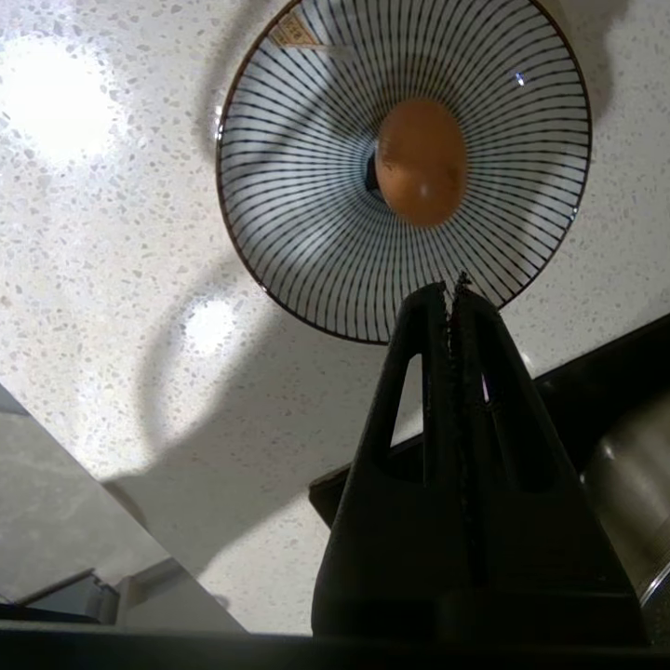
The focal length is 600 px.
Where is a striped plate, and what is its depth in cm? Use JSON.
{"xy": [346, 57], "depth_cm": 27.6}
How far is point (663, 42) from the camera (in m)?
0.312
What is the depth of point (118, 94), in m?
0.267
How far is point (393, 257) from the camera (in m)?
0.323
